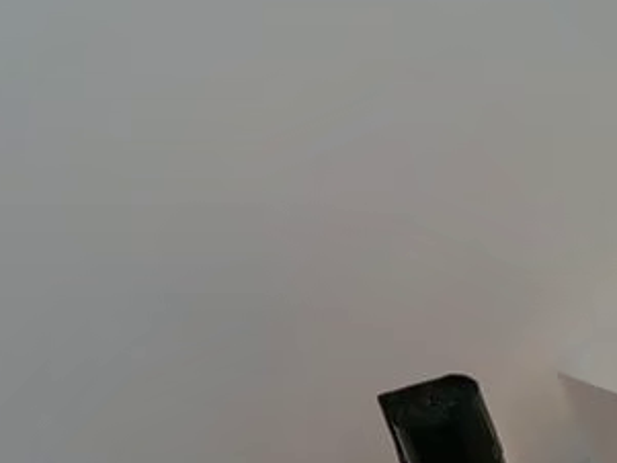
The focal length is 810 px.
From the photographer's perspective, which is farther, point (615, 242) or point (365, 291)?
point (615, 242)

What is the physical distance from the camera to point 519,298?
20.77 inches

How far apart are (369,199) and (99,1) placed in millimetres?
180

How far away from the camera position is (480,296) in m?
0.516

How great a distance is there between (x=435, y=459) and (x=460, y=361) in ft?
0.554

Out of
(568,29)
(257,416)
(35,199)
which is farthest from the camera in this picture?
(568,29)

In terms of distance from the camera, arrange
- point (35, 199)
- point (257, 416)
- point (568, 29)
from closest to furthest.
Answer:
point (35, 199)
point (257, 416)
point (568, 29)

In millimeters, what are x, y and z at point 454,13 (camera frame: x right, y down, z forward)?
(90, -133, 493)

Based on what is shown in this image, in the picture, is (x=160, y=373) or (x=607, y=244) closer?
(x=160, y=373)

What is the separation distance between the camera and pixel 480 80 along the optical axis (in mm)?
504

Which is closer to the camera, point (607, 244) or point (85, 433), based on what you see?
point (85, 433)

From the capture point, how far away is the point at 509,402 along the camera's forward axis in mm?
531

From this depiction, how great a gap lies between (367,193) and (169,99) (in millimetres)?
125

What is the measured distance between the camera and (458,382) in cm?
37.5

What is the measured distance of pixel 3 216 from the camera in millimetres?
414

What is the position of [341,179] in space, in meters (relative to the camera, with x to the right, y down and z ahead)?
(0.020, -0.030, 0.475)

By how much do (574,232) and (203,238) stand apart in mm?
255

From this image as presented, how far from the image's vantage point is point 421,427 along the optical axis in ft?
1.150

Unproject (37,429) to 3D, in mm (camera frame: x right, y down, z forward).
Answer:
(-137, 102, 425)

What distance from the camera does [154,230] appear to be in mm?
439

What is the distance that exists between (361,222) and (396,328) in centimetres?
7.1

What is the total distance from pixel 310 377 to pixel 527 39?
0.835 ft

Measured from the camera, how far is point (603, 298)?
0.554 metres
